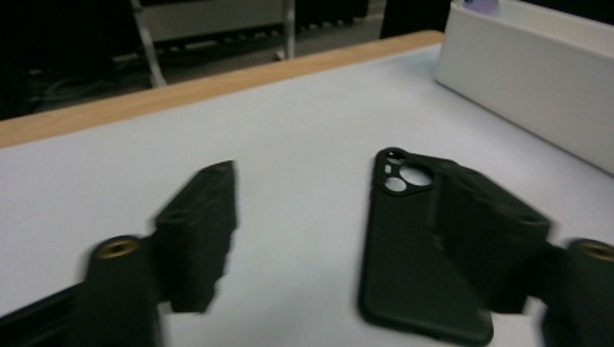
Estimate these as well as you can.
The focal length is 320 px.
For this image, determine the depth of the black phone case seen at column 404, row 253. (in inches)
8.3 inches

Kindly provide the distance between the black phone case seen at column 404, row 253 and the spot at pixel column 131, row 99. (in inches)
14.7 inches

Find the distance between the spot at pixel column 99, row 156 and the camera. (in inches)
11.2 inches

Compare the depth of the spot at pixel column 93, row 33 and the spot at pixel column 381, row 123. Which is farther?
The spot at pixel column 93, row 33

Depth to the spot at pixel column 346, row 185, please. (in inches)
10.7 inches

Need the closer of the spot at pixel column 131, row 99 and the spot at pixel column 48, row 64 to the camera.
The spot at pixel column 131, row 99

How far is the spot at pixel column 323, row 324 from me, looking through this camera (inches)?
7.3 inches

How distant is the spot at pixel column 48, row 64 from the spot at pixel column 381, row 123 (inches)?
73.7 inches

